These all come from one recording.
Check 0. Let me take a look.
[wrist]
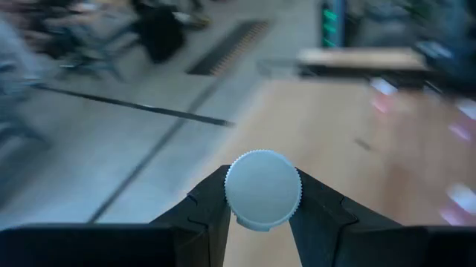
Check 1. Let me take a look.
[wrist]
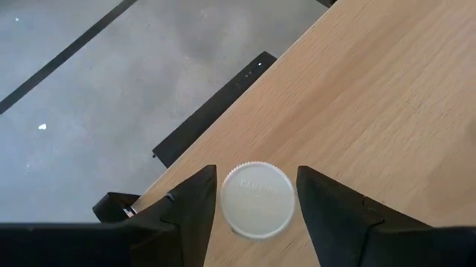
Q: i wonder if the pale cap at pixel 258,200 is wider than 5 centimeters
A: No.
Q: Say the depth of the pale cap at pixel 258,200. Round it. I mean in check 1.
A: The pale cap at pixel 258,200 appears at a camera distance of 8 centimeters.
